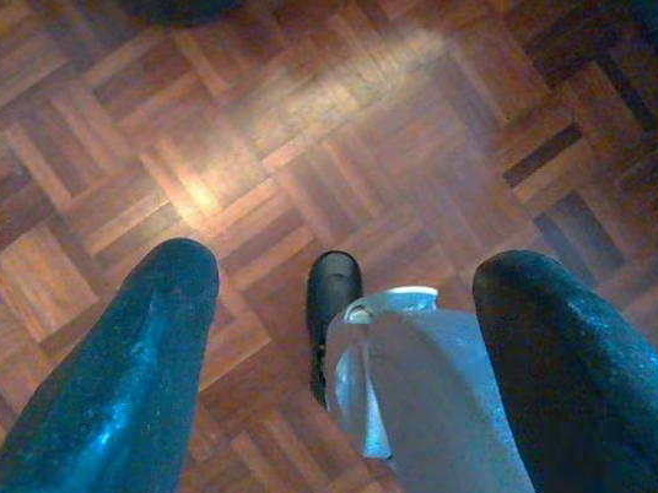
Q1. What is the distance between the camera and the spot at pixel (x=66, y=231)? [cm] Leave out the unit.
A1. 62.6

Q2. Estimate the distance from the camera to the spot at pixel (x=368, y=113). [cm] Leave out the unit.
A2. 65.4

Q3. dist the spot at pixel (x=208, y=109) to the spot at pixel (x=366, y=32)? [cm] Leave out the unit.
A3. 23.1

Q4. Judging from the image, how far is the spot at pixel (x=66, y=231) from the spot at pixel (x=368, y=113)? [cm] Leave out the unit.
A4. 42.2

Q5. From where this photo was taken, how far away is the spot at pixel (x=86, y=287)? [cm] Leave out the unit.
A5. 62.8

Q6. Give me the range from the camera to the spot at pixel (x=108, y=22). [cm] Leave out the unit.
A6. 63.4

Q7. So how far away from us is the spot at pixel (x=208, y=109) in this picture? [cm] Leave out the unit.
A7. 63.5

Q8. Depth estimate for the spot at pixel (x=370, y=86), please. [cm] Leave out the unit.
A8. 65.4

